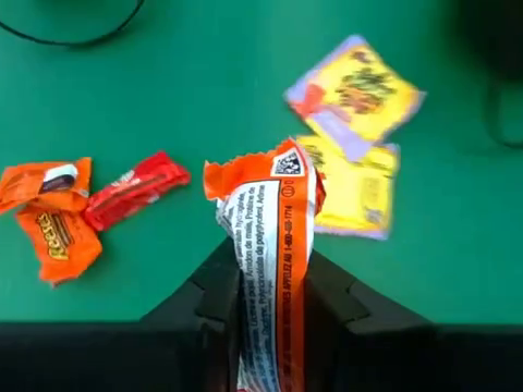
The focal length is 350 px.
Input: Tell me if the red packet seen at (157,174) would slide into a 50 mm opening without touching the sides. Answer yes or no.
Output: Yes.
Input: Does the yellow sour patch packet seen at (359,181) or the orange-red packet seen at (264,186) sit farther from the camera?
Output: The yellow sour patch packet.
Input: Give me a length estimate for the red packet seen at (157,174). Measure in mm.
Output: 83 mm.
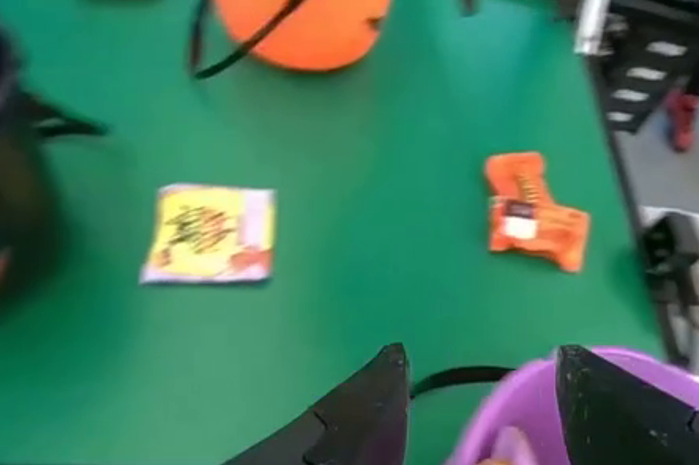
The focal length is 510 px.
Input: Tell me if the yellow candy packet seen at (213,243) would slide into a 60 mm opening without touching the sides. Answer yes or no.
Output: No.
